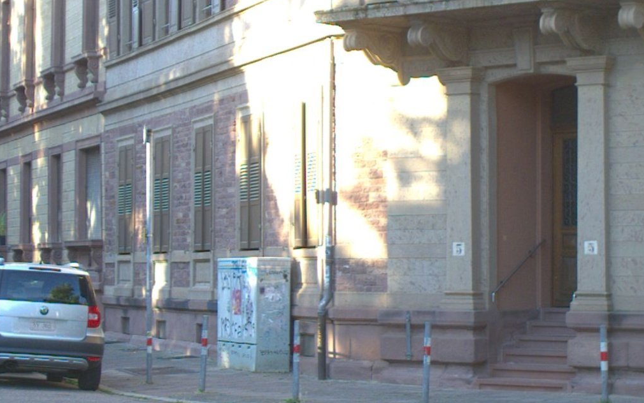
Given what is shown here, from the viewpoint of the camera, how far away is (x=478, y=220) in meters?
27.6

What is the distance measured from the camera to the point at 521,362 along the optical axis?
90.8 feet

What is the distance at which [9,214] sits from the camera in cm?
5540

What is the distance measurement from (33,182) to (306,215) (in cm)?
2203

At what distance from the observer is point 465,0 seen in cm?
2671

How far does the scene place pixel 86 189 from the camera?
46.1 m

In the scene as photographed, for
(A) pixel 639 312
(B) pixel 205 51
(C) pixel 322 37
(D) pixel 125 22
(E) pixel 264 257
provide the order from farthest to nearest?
1. (D) pixel 125 22
2. (B) pixel 205 51
3. (E) pixel 264 257
4. (C) pixel 322 37
5. (A) pixel 639 312

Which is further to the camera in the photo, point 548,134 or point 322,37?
point 322,37

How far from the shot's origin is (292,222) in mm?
31976

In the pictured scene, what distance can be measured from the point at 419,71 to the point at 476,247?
8.04 feet

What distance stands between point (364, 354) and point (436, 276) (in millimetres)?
1634

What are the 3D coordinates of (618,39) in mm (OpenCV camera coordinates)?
(3539, -1912, 26335)

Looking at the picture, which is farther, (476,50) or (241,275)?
(241,275)

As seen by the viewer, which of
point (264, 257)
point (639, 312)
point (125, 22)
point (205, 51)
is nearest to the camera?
point (639, 312)

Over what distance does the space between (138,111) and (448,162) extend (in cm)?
1393

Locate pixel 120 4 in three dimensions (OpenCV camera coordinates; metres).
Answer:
(-4.00, -3.88, 43.41)

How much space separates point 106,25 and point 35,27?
26.9 ft

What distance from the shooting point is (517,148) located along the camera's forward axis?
91.4 ft

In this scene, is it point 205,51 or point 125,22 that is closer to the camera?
point 205,51

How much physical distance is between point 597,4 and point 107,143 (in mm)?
20312

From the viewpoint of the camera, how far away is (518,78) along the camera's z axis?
27.5 meters

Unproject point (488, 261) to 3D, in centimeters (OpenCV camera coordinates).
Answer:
(208, 75, 2753)

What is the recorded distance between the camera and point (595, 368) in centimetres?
2629
